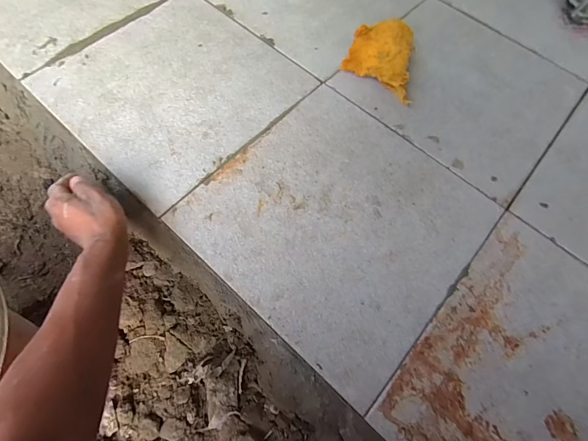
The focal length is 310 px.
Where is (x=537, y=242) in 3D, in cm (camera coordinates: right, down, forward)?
(38.8, 3.5, 49.4)

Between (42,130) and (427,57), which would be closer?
(42,130)

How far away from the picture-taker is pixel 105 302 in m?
0.352

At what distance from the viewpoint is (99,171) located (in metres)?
0.525

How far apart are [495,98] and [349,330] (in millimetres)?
542

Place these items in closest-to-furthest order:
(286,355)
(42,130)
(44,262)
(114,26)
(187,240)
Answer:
(286,355), (187,240), (44,262), (42,130), (114,26)

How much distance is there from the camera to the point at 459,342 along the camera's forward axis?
0.430 metres

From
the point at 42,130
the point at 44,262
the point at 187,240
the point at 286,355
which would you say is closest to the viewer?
the point at 286,355

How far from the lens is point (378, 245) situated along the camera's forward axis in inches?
18.94

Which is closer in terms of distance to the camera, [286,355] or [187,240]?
[286,355]

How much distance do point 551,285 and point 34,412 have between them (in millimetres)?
632

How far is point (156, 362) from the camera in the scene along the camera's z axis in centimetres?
46.9

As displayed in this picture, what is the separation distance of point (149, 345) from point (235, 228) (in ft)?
0.736

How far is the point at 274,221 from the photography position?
48.9 cm

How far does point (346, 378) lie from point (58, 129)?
630 mm

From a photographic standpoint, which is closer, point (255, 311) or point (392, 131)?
point (255, 311)

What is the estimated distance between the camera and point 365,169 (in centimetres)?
53.2

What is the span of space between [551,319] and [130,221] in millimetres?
663

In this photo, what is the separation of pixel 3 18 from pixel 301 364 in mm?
894

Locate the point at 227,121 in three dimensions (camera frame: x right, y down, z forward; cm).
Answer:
(-12.1, -17.9, 56.1)

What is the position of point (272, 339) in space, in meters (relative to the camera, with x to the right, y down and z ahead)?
(-0.031, 0.166, 0.434)

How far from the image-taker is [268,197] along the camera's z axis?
50.4 centimetres

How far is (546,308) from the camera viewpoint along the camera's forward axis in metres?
0.453
